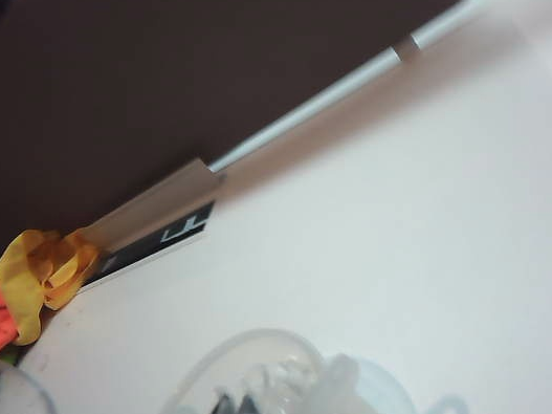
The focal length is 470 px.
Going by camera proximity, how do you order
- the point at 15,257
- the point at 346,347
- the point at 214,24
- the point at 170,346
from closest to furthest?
the point at 346,347 < the point at 170,346 < the point at 214,24 < the point at 15,257

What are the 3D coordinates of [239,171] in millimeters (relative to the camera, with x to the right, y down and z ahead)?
(-55, -53, 710)

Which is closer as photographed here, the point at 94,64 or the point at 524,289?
the point at 524,289

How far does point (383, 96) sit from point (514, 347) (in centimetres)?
34.7

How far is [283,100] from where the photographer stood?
2.068 feet

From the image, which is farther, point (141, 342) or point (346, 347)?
point (141, 342)

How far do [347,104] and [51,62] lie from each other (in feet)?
1.323

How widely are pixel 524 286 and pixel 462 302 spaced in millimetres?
39

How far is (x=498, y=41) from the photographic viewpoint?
0.456m

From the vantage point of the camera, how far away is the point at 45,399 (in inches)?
13.35

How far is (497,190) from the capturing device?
0.346m

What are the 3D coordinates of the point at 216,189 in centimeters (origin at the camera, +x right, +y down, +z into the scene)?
(-9.1, -2.7, 72.9)

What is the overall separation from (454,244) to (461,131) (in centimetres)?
12.1

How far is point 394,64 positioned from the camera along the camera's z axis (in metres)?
0.578

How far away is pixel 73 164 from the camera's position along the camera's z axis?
812 millimetres

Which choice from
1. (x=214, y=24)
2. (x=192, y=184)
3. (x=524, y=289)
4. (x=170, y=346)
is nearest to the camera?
(x=524, y=289)

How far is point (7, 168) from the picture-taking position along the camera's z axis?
2.806 ft

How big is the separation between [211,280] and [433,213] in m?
0.284

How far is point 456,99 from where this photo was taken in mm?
448

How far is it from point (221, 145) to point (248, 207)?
14.3 cm

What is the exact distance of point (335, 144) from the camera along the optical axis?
0.558m

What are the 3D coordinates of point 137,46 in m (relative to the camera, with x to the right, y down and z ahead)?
(-0.175, -0.203, 0.613)
